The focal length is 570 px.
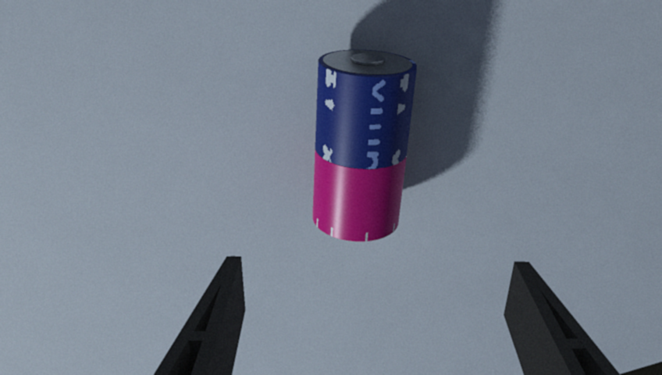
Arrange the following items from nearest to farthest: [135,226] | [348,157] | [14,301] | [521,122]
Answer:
[348,157], [521,122], [135,226], [14,301]

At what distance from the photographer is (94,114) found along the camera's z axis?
0.22m

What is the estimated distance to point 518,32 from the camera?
19.9cm

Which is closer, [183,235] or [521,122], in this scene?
[521,122]

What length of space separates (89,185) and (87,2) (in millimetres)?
75

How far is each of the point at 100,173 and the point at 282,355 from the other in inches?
4.71

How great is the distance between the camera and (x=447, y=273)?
0.813 ft

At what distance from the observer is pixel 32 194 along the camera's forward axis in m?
0.24

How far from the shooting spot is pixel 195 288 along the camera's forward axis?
0.26 m

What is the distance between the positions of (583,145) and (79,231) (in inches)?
8.30

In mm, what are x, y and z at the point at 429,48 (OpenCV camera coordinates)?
(35, -50, 204)

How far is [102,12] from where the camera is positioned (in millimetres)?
204

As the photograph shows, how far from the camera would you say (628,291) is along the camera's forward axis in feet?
0.81

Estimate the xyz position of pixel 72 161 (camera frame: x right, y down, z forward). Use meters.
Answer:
(-0.105, -0.011, 0.232)

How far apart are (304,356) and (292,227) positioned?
0.07 m

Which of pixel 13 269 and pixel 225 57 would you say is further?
pixel 13 269

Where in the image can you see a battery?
(361, 142)

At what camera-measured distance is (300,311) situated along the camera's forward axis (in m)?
0.26
